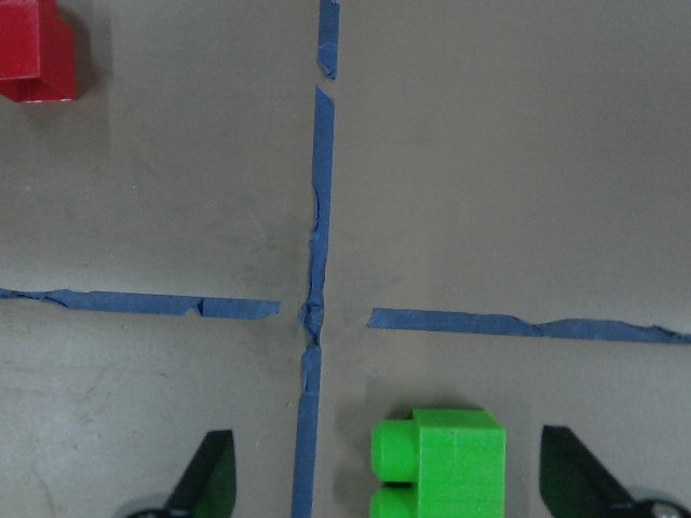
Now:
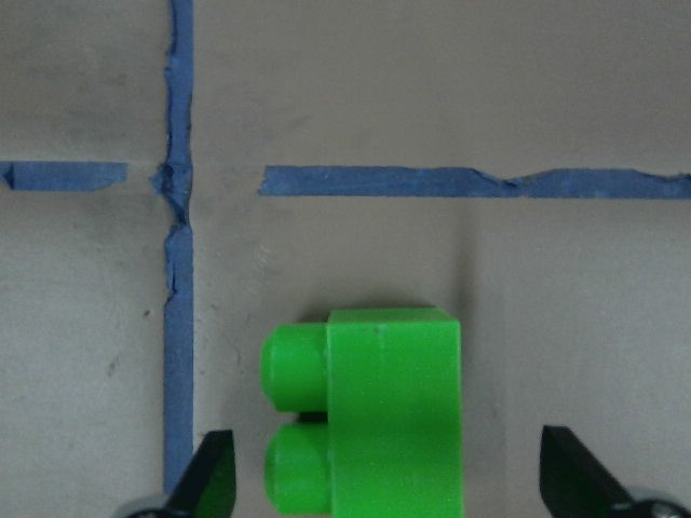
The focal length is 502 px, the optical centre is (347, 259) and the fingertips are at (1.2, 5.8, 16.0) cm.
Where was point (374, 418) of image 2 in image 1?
[448, 491]
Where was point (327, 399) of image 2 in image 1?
[418, 477]
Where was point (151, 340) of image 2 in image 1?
[288, 424]
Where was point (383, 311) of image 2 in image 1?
[450, 413]
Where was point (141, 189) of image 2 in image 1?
[289, 320]
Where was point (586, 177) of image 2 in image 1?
[589, 325]
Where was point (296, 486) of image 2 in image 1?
out of view
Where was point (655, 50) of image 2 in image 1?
[639, 240]
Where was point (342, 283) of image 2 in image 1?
[420, 389]
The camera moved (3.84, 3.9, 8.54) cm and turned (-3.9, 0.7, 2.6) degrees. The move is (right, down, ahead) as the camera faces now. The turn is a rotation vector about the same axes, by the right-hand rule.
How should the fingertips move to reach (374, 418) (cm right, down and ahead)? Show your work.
Match in image 1: (448, 491)
Lens distortion: small
Corrected for the turn = (448, 491) rotated by (3.9, -0.7, -2.6) degrees = (448, 446)
Shift in x = 448 - 374 = 74 px
Pixels from centre = 448 - 347 = 101 px
Depth = (focal length * move right - pixels from centre * move ahead) / shift = (502 * 3.84 - 101 * 8.54) / 74 = (1927.68 - 862.54) / 74 = 1065.14 / 74 = 14.4 cm
Right of the camera = (x - centre x) * depth / focal length = (374 - 347) * 14.4 / 502 = 0.8 cm
Down from the camera = (y - centre y) * depth / focal length = (418 - 259) * 14.4 / 502 = 4.6 cm
Offset = (right, down, depth) - fingertips = (0.8, 4.6, 14.4) - (1.2, 5.8, 16.0) = (-0.4, -1.2, -1.6) cm
Between the fingers? maybe
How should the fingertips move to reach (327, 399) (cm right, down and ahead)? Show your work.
Match in image 1: (418, 477)
Lens distortion: small
Corrected for the turn = (418, 477) rotated by (3.9, -0.7, -2.6) degrees = (419, 434)
Shift in x = 419 - 327 = 92 px
Pixels from centre = 419 - 347 = 72 px
Depth = (focal length * move right - pixels from centre * move ahead) / shift = (502 * 3.84 - 72 * 8.54) / 92 = (1927.68 - 614.88) / 92 = 1312.8 / 92 = 14.3 cm
Right of the camera = (x - centre x) * depth / focal length = (327 - 347) * 14.3 / 502 = -0.6 cm
Down from the camera = (y - centre y) * depth / focal length = (399 - 259) * 14.3 / 502 = 4.0 cm
Offset = (right, down, depth) - fingertips = (-0.6, 4.0, 14.3) - (1.2, 5.8, 16.0) = (-1.8, -1.8, -1.7) cm
Between the fingers? no
